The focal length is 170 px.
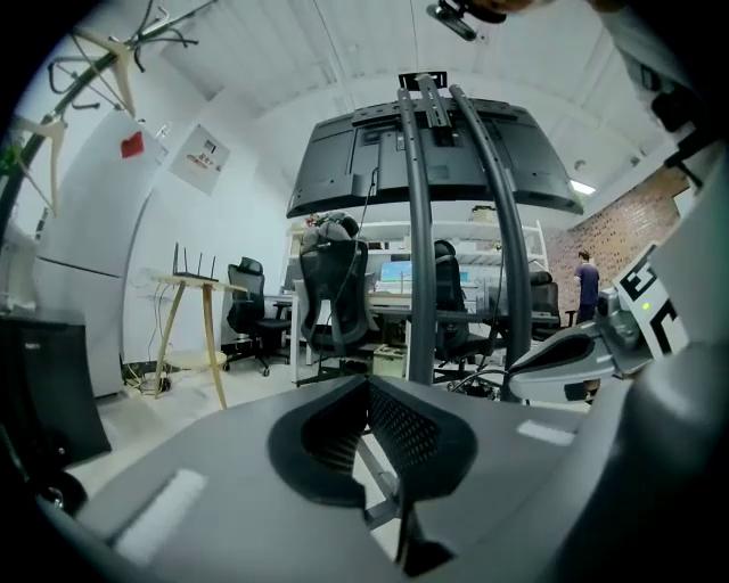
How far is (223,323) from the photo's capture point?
149.1 centimetres

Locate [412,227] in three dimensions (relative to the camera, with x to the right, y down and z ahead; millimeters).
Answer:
(109, -141, 351)

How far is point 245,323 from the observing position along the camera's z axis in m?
1.39

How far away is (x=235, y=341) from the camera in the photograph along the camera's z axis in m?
1.71

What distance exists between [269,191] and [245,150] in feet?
2.25

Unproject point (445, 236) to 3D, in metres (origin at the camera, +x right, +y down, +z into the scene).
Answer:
(1.230, -0.827, 2.332)

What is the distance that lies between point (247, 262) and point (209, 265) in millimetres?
479

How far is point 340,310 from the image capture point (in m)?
1.06

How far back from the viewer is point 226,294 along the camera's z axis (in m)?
1.45

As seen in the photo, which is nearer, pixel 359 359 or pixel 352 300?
pixel 352 300

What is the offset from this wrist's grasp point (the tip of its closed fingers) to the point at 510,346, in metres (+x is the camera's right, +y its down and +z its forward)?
(0.282, 0.054, 0.157)

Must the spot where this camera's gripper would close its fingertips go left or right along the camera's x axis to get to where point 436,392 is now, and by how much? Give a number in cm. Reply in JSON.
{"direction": "right", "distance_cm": 3.0}

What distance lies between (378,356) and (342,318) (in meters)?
0.68

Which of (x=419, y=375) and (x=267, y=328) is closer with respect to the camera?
(x=419, y=375)

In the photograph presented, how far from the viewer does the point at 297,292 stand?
120.4 centimetres

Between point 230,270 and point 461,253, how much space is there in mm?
2684

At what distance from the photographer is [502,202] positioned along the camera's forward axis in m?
0.29

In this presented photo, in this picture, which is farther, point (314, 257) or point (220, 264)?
point (220, 264)

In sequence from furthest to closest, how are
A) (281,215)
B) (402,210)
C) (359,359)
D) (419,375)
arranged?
(402,210) → (281,215) → (359,359) → (419,375)

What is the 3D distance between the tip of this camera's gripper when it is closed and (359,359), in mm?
1974

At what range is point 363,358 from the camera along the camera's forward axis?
77.50 inches

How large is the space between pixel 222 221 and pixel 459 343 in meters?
2.24

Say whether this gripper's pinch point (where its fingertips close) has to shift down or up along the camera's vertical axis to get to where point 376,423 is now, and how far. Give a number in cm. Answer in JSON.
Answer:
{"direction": "down", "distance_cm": 2.7}

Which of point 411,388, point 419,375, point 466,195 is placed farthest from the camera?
point 466,195

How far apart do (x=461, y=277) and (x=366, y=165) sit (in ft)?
6.24

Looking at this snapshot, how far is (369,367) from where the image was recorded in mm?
1712

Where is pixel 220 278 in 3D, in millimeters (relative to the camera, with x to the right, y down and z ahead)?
(-1374, -132, 1380)
